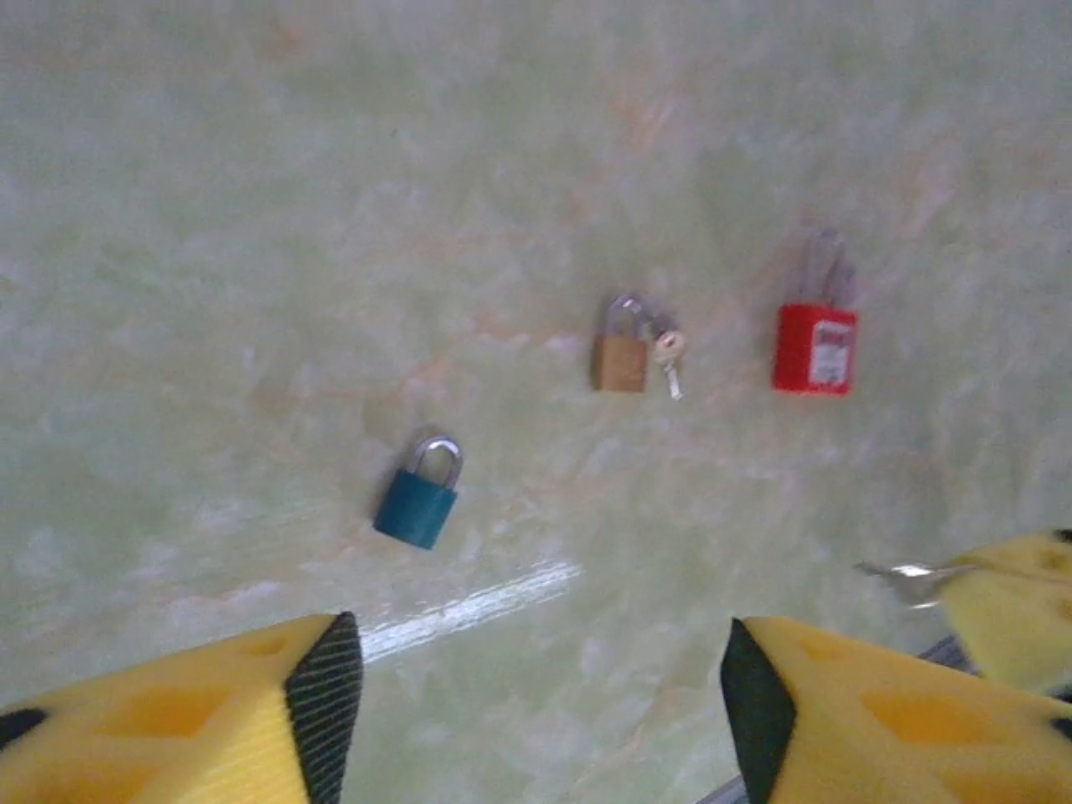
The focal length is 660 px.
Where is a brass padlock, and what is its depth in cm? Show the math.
Pixel: (620, 355)
Edge pixels: (619, 297), (619, 391)
Span in the image = 391 - 297 = 94 px
Physical span ~ 4.2 cm
Depth = focal length * physical span / span in the image = 660 * 4.2 / 94 = 29.5 cm
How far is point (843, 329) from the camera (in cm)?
34.1
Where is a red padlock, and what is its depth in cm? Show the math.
Pixel: (816, 322)
Edge pixels: (781, 308), (856, 316)
Span in the image = sqrt((856 - 781)**2 + (316 - 308)**2) = 75 px
Physical span ~ 4.0 cm
Depth = focal length * physical span / span in the image = 660 * 4.0 / 75 = 35.2 cm
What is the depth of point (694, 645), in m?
0.34
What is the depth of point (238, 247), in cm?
21.7
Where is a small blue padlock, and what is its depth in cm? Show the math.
Pixel: (414, 510)
Edge pixels: (401, 539), (446, 439)
Span in the image = sqrt((446 - 401)**2 + (539 - 439)**2) = 110 px
Physical span ~ 4.2 cm
Depth = focal length * physical span / span in the image = 660 * 4.2 / 110 = 25.2 cm
